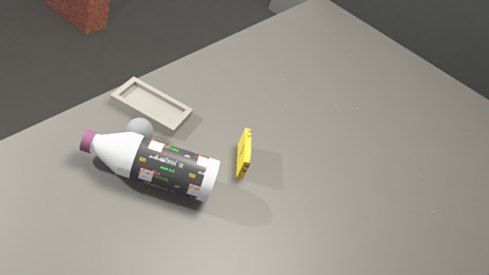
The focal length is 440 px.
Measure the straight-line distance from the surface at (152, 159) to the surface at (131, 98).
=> approximately 175 millimeters
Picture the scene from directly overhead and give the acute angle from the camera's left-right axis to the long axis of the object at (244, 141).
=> approximately 88 deg
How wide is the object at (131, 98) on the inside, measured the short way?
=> approximately 47 millimeters
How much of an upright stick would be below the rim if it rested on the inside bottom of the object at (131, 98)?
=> approximately 8 millimeters
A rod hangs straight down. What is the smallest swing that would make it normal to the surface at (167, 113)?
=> approximately 0 deg
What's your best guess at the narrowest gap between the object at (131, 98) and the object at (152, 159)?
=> approximately 58 millimeters
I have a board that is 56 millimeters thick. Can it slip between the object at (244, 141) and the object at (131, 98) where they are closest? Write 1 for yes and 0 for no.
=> 1
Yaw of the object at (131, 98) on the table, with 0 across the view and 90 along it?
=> approximately 23 deg
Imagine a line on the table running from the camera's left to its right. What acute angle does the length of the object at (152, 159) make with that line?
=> approximately 8 deg
